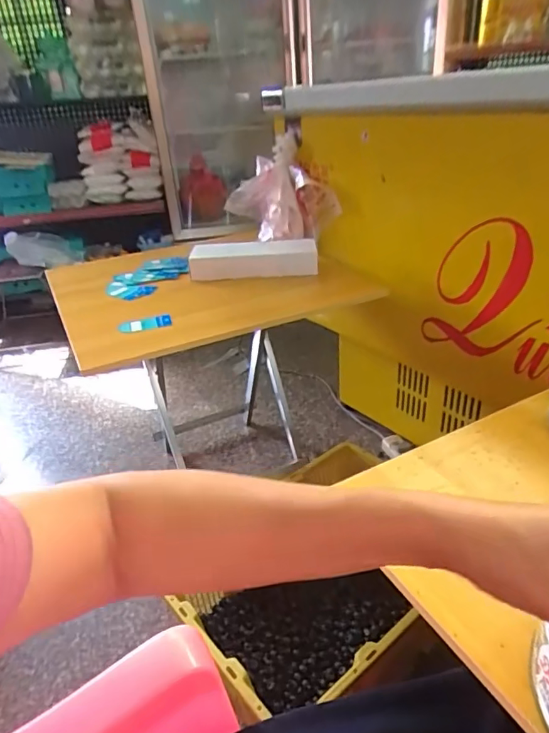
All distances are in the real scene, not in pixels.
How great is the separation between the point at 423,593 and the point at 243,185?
110.3cm

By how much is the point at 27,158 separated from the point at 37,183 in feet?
0.37

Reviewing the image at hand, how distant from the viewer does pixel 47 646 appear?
932mm

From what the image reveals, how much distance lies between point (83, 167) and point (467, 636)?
2289 millimetres

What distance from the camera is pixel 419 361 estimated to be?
48.40 inches

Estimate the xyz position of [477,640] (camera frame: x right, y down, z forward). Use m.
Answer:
(0.149, 0.201, 0.350)

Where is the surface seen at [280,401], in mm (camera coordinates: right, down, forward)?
(21, 111, 1552)

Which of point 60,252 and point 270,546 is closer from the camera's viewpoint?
point 270,546

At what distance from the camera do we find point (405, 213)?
1.12m

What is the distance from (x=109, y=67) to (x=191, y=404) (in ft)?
4.90

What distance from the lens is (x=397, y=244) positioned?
1.19 meters

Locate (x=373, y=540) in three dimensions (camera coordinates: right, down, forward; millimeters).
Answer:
(58, 101, 283)

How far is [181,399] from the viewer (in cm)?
168.7

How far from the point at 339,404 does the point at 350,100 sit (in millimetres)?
853

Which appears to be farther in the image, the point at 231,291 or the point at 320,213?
the point at 320,213

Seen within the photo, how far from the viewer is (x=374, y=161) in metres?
1.06

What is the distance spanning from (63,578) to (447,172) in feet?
3.15

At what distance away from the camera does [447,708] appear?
0.40 meters

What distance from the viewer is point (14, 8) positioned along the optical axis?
2.25 m

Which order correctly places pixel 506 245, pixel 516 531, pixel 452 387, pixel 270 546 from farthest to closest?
1. pixel 452 387
2. pixel 506 245
3. pixel 270 546
4. pixel 516 531

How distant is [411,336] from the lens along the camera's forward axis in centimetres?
121.9

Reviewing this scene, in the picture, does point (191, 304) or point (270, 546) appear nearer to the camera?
point (270, 546)

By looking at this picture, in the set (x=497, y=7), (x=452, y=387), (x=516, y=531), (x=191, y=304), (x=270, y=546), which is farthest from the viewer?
(x=497, y=7)
